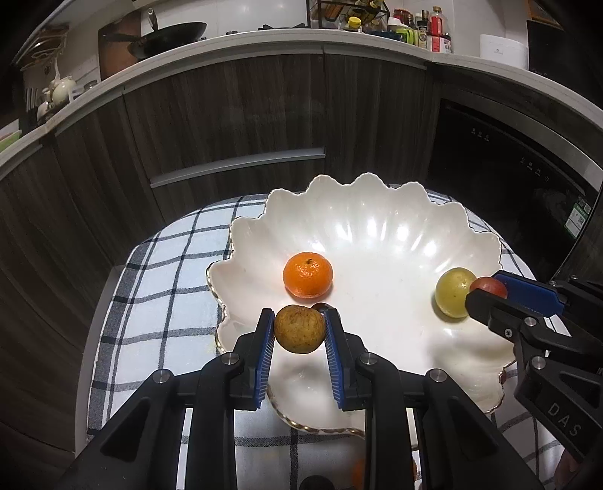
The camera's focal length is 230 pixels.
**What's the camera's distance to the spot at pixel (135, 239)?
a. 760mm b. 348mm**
a

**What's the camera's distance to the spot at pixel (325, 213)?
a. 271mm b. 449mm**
a

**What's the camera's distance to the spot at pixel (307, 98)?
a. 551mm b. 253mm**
a

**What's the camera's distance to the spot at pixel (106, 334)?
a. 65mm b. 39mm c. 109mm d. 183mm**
d

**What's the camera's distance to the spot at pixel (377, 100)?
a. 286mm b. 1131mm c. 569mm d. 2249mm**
c

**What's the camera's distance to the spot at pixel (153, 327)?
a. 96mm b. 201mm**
b

